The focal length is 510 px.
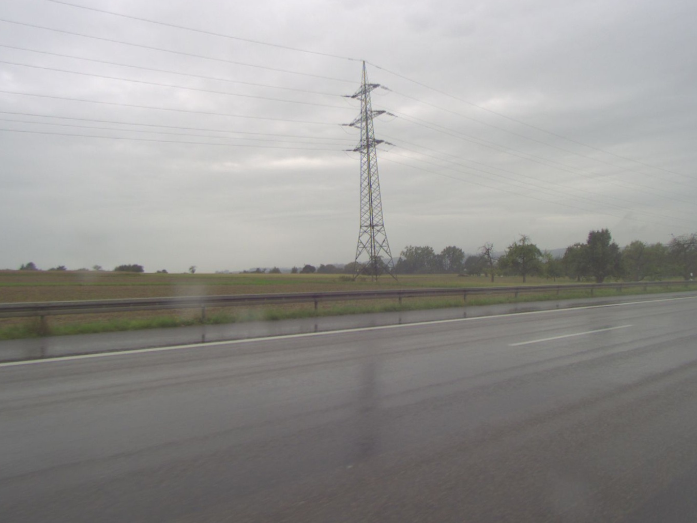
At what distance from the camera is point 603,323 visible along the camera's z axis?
13.8m

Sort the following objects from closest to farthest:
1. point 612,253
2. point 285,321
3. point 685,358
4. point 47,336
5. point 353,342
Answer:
point 685,358 < point 353,342 < point 47,336 < point 285,321 < point 612,253

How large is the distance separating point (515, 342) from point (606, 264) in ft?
220

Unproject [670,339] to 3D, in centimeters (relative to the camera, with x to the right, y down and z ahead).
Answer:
(658, 153, 1050)

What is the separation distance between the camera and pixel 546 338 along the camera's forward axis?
10891mm

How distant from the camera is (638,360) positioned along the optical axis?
26.5 feet

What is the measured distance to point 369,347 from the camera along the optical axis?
9441mm

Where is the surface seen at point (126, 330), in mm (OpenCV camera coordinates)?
(-5263, 1568, 12141)

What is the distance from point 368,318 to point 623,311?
9.20 meters

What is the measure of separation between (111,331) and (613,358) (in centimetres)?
1066

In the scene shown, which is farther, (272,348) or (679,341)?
(679,341)

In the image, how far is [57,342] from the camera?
1023 centimetres

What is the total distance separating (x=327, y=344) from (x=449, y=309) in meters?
9.45

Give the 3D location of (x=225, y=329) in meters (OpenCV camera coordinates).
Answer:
(-3.00, 1.58, 12.44)

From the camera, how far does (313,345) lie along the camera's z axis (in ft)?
31.9

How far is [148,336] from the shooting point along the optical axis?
11170 millimetres

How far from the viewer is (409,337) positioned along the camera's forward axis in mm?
10777

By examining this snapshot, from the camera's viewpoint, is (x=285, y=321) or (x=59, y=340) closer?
(x=59, y=340)

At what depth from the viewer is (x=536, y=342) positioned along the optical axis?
32.8 ft

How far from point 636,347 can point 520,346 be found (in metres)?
2.08

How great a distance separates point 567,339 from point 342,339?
4.56m

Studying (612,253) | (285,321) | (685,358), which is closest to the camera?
(685,358)
